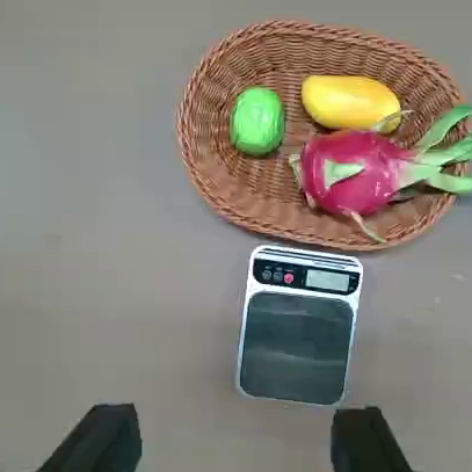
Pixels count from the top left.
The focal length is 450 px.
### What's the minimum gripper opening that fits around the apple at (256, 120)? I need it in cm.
6.4

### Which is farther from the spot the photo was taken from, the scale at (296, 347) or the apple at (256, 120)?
scale

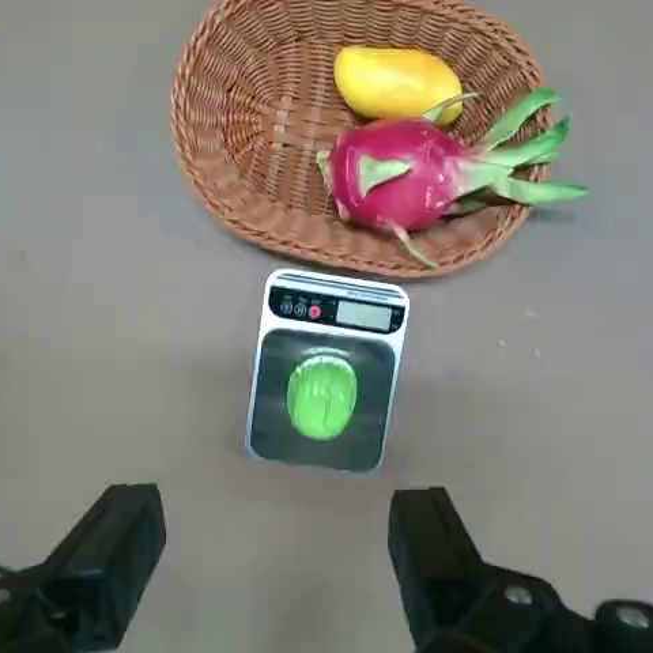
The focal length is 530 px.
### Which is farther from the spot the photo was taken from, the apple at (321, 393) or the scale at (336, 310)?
scale

